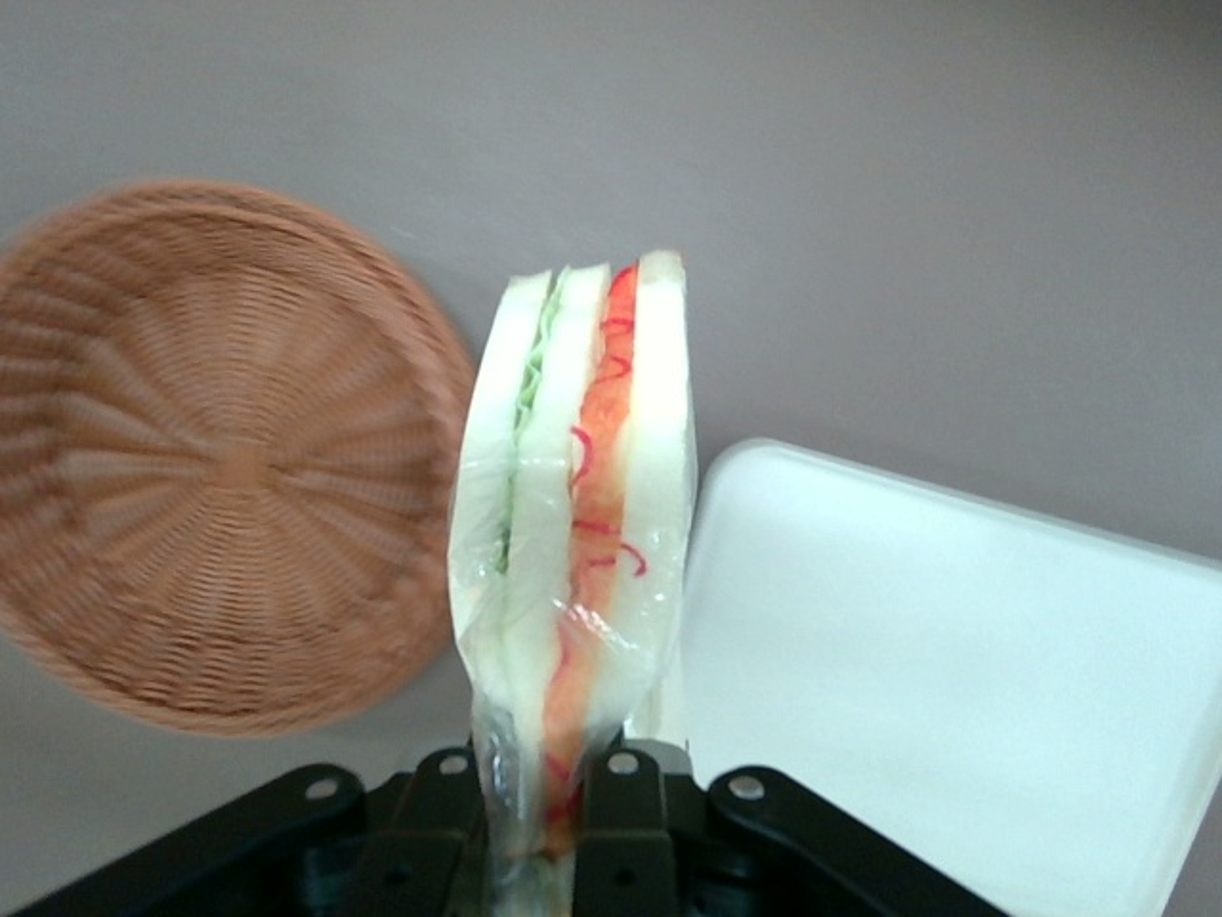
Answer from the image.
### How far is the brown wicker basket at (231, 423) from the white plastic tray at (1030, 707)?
Approx. 51.8 cm.

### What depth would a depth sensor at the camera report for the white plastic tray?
Approx. 47.2 cm.

